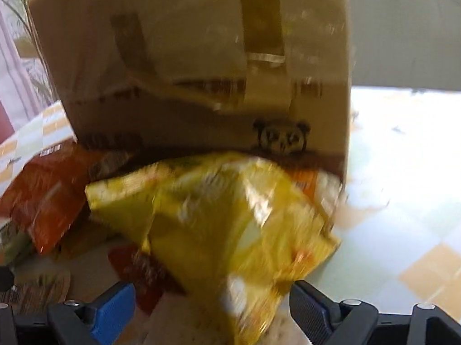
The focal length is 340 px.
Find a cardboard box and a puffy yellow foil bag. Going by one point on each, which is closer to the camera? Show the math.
Cardboard box: pixel (191, 38), depth: about 23.4 cm
Puffy yellow foil bag: pixel (234, 229), depth: about 17.5 cm
Depths: 17.5 < 23.4
Closer: puffy yellow foil bag
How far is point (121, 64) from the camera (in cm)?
27.0
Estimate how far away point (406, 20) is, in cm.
110.6
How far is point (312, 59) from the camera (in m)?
0.215
